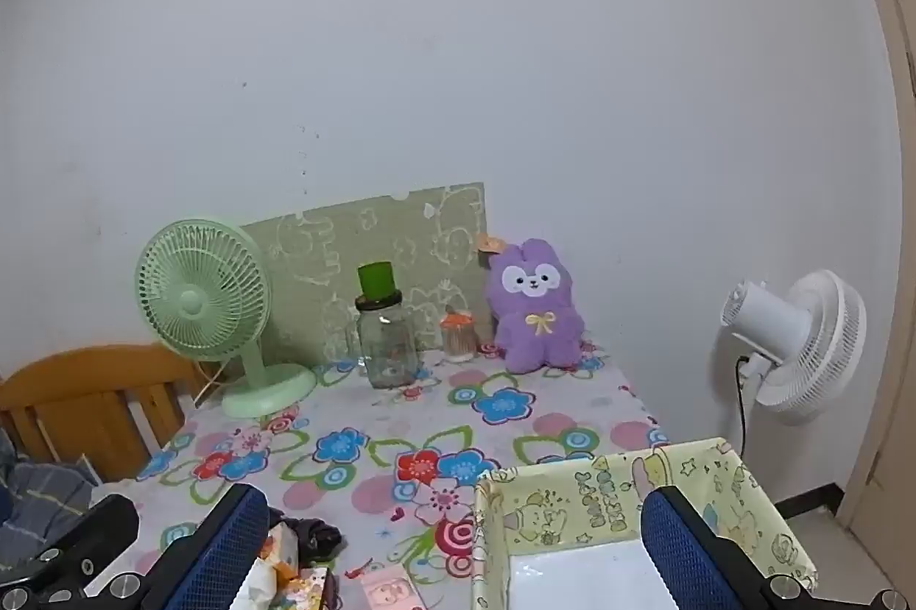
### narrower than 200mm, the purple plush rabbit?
Yes

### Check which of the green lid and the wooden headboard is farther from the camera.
The wooden headboard

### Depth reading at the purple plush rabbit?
674mm

